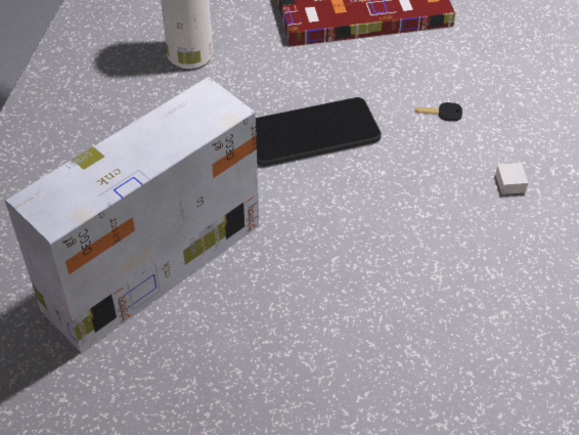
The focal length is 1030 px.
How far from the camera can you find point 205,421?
898 mm

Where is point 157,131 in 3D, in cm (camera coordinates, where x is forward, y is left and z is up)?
(90.1, 11.6, 7.5)

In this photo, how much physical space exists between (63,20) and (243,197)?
0.406m

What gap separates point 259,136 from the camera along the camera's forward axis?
111.0 centimetres

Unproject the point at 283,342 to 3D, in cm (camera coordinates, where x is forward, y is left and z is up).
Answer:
(95.0, 0.5, -11.6)

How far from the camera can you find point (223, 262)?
101.0 centimetres

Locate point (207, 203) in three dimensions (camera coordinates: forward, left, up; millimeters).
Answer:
(948, 76, 13)

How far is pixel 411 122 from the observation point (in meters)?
1.137

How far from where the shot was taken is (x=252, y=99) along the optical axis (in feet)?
3.802

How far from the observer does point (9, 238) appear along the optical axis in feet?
3.376

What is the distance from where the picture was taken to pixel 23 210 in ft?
2.765

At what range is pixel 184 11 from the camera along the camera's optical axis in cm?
112.4

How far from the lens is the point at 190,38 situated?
1.153 metres
